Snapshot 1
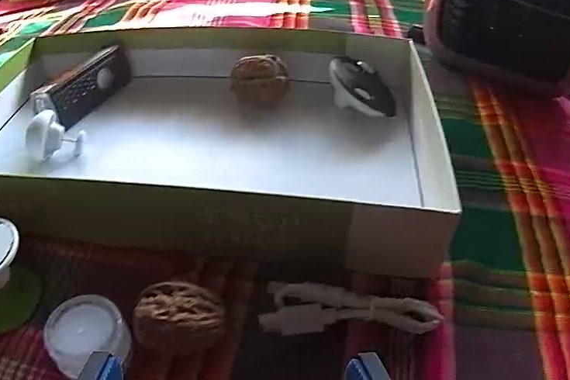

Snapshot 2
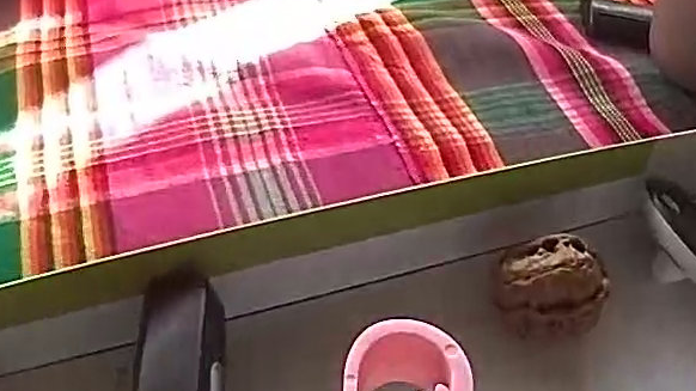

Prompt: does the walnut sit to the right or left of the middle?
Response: Right

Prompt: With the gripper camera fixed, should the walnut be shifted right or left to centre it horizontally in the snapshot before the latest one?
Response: Right

